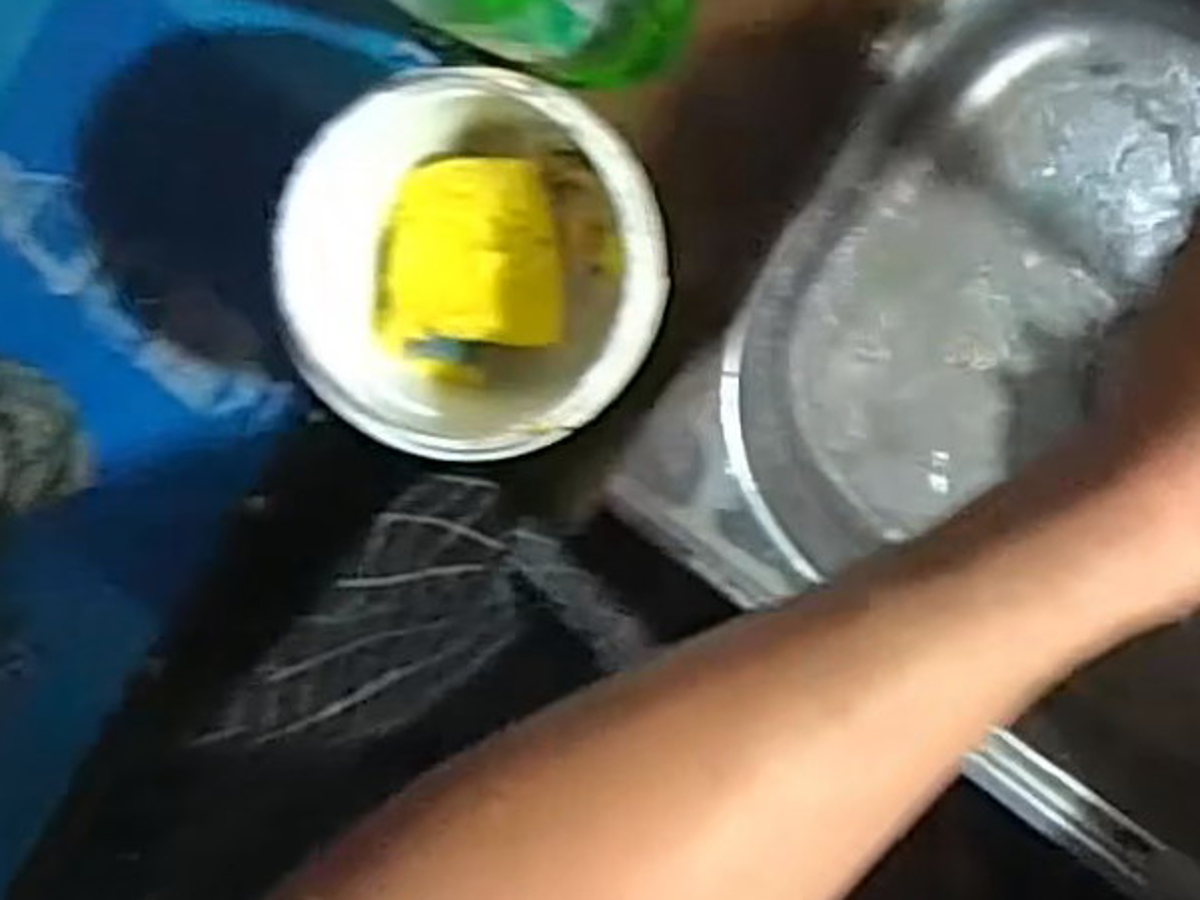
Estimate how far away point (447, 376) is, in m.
0.447
